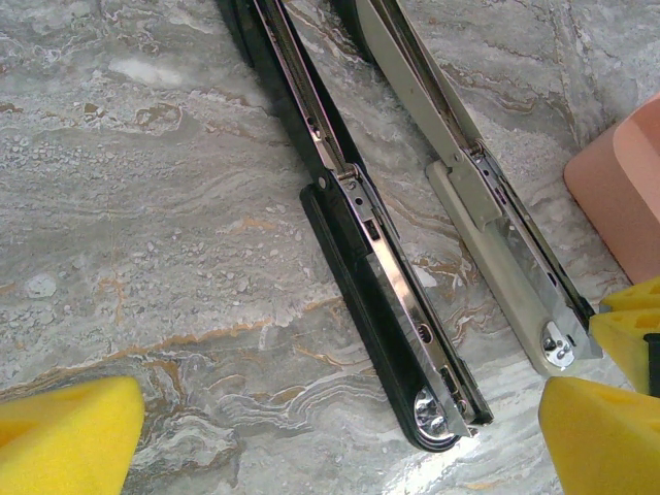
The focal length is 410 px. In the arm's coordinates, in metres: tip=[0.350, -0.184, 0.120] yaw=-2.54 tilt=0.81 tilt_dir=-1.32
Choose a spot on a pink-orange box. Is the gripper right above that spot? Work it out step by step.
Pink-orange box: pixel (619, 175)
Going straight down, the gripper lands at: (264, 387)
Gap right in the image ~ 0.210 m
Gap up in the image ~ 0.124 m
Image right, in the arm's axes = (cos(yaw), sin(yaw)) = (cos(-2.54), sin(-2.54)) = (-0.824, -0.566)
Image up, in the arm's axes = (-sin(yaw), cos(yaw)) = (0.566, -0.824)
Move = gap right * image right + gap up * image up = 0.210 * (-0.824, -0.566) + 0.124 * (0.566, -0.824) = (-0.103, -0.221) m
Target = tip + move = (0.350, -0.184) + (-0.103, -0.221) = (0.247, -0.405) m
Length of the move = sqrt((-0.103)**2 + (-0.221)**2) = 0.244 m
Lined up (within 0.02 m)? 0.244 >= 0.02, so no
